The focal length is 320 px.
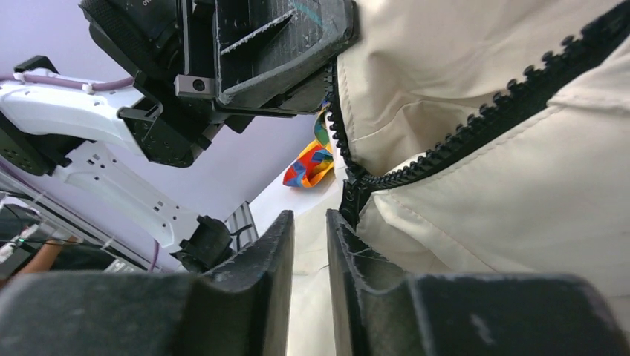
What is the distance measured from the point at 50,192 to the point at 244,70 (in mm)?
785

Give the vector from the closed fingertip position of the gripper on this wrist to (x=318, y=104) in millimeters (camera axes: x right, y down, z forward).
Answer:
(4, -56, 20)

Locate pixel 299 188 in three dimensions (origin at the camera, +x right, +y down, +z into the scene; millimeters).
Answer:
(-31, 19, 707)

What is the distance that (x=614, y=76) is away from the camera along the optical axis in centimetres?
6.7

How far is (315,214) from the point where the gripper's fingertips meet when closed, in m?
0.413

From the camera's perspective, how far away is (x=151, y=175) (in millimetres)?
776

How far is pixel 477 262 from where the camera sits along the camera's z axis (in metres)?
0.110

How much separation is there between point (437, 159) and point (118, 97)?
1.041ft

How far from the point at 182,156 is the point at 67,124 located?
0.155 metres

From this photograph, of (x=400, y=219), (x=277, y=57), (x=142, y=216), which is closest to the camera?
(x=400, y=219)

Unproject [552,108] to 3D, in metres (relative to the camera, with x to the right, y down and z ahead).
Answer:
(0.057, -0.017, 0.076)

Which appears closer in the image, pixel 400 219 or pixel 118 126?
pixel 400 219

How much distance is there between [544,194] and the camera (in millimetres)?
85

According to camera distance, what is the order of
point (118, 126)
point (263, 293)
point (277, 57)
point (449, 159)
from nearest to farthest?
1. point (263, 293)
2. point (449, 159)
3. point (277, 57)
4. point (118, 126)

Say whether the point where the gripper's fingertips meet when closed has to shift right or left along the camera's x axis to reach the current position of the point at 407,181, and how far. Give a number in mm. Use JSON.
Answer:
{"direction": "right", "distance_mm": 33}

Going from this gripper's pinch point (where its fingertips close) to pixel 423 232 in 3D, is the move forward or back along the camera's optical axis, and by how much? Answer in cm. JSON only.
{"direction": "back", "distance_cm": 3.7}

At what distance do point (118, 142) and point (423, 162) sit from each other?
0.321m

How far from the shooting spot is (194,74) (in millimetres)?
165

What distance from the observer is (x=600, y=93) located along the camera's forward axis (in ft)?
0.227

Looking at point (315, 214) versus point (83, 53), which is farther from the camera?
point (83, 53)

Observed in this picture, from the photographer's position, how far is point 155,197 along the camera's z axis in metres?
0.477

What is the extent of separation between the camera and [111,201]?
1.468ft

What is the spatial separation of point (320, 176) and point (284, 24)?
1.636 ft

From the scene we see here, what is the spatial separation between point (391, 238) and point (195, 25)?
14.6cm

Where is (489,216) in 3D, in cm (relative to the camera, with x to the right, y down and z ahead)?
(5.3, 1.1, 9.7)

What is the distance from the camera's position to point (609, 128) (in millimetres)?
73

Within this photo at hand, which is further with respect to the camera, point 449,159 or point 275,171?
point 275,171
